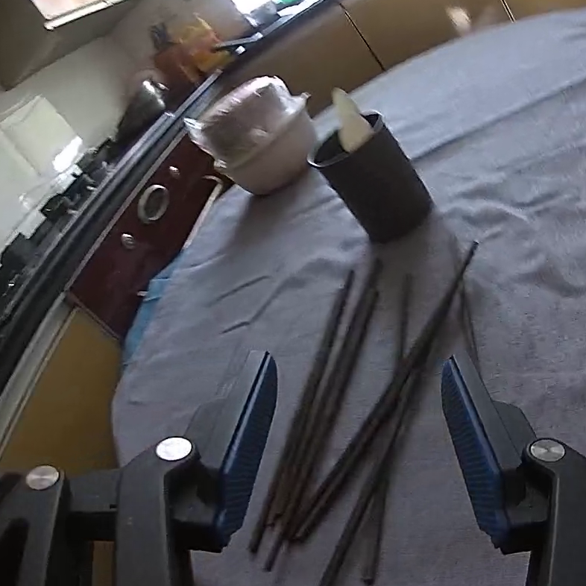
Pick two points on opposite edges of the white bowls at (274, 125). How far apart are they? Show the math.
Physical size ~ 17.5 cm
Edges: (216, 168), (306, 103)
Size in pixels = sqrt((306 - 216)**2 + (168 - 103)**2) = 111 px
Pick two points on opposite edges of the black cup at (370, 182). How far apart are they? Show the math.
Physical size ~ 7.1 cm
Edges: (343, 200), (407, 158)
Size in pixels = sqrt((407 - 343)**2 + (200 - 158)**2) = 77 px
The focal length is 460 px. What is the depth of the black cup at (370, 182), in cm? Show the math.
Distance from the camera = focal length * physical size / size in pixels = 460 * 7.1 / 77 = 42.4 cm
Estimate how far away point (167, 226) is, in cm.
86.2
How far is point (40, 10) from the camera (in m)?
1.013
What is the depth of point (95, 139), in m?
1.480
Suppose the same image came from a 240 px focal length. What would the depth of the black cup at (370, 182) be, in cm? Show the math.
Distance from the camera = focal length * physical size / size in pixels = 240 * 7.1 / 77 = 22.1 cm
